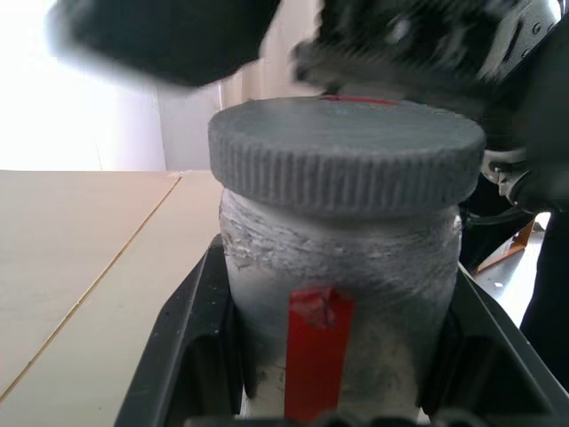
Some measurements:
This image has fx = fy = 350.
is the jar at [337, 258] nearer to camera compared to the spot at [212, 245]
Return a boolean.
True
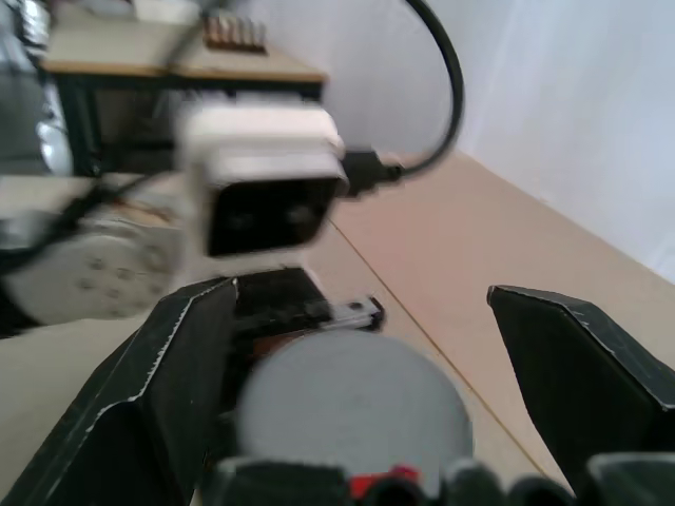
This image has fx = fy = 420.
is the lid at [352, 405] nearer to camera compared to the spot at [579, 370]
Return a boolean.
False
